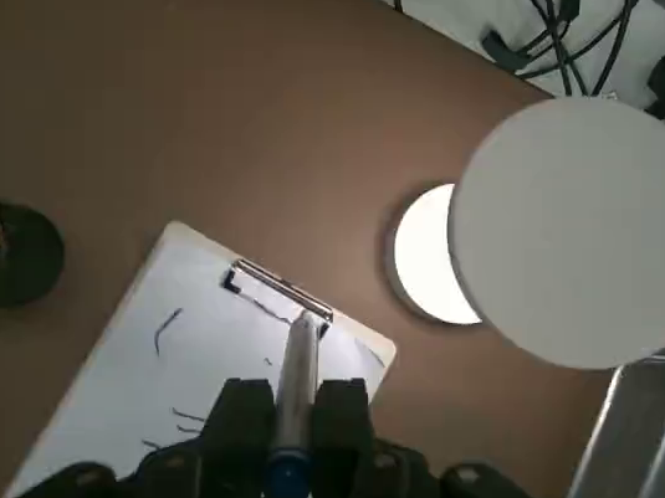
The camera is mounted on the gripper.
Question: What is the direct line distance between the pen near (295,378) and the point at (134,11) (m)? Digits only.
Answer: 0.394

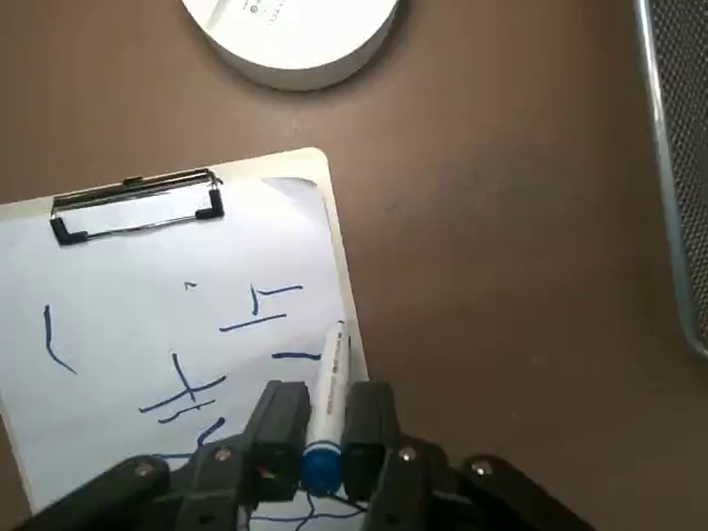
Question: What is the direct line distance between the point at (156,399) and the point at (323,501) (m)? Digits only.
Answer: 0.125

